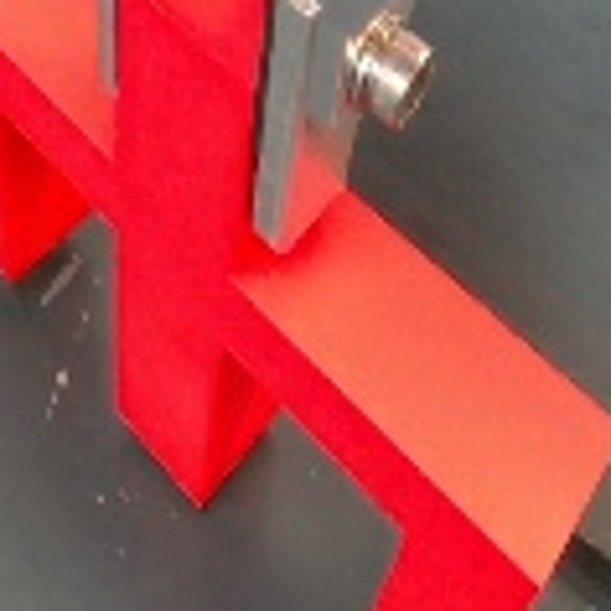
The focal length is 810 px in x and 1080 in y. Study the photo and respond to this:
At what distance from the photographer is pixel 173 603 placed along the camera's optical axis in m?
0.190

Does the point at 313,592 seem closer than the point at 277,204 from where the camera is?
No

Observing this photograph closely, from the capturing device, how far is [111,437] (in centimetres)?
20.9

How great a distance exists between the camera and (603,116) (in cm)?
20.6

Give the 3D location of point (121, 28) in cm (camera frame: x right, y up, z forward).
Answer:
(-3.3, 3.7, 14.2)

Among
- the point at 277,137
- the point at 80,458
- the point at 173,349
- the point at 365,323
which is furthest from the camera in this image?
the point at 80,458

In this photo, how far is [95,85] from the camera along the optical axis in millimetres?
172

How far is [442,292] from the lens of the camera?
161 millimetres

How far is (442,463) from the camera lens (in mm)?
144

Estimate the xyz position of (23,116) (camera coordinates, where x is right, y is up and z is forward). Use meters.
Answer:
(-0.065, 0.033, 0.180)

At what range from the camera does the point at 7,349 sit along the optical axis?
0.218 metres

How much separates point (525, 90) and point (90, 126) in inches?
4.32

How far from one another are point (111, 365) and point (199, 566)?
0.169 feet

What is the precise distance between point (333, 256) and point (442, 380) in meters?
0.027

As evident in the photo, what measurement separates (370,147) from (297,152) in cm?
9.8

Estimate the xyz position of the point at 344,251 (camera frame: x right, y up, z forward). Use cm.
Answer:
(0.7, 0.8, 16.2)

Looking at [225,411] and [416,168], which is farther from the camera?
[416,168]

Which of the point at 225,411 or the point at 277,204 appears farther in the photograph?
the point at 225,411

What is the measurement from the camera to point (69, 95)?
0.556 feet

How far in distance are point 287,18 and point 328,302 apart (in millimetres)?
50

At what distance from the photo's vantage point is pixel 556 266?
0.682 ft

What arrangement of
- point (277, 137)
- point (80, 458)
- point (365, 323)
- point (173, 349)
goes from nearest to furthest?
point (277, 137)
point (365, 323)
point (173, 349)
point (80, 458)

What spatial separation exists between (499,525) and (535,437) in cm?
1.6
